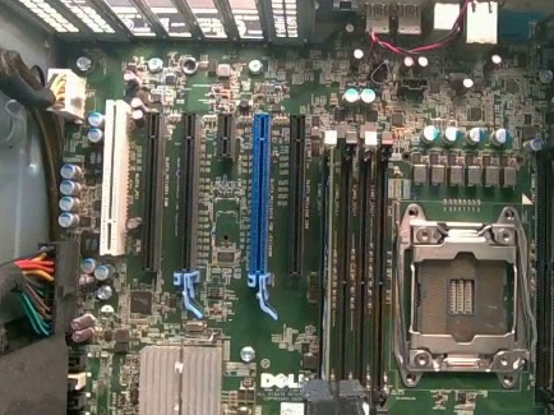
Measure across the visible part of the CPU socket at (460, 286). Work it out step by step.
True size ≈ 8.4 cm
Edges: (460, 222), (460, 370)
Size in pixels = 370 - 222 = 148 px
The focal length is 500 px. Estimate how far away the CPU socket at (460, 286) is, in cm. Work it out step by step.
Depth = focal length × true size / size in pixels = 500 × 8.4 / 148 = 28.4 cm
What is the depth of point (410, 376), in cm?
29.0
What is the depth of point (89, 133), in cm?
28.5
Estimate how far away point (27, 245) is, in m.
0.270
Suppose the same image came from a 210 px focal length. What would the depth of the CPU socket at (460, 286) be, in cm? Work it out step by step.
Depth = focal length × true size / size in pixels = 210 × 8.4 / 148 = 11.9 cm
